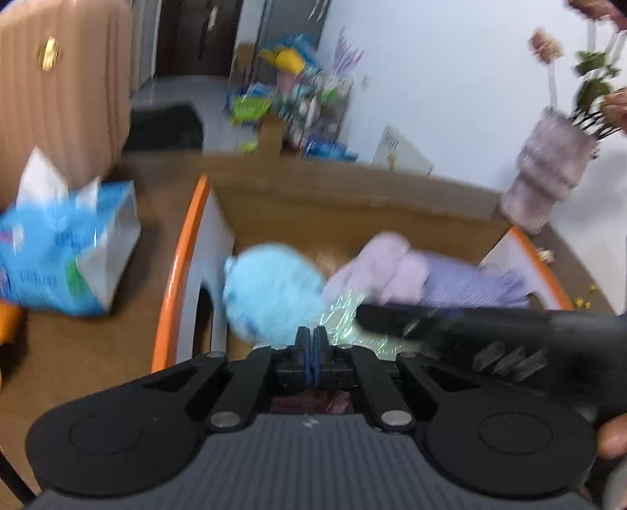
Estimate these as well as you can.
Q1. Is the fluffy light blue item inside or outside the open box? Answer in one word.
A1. Inside

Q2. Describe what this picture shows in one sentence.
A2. A dark gripper reaches toward an open box holding soft-looking blue and lilac items on a brown surface, with a tissue pack, a pink suitcase and a vase of flowers around it.

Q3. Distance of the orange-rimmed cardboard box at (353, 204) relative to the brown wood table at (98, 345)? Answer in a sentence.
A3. The vector from the brown wood table at (98, 345) to the orange-rimmed cardboard box at (353, 204) has a length of 22.6 cm.

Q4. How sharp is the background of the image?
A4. Slightly blurry

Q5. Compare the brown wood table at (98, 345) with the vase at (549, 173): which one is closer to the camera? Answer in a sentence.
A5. The brown wood table at (98, 345) and the vase at (549, 173) differ in depth, and the closer of them is the brown wood table.

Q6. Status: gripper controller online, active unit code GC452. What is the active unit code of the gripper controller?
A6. GC452

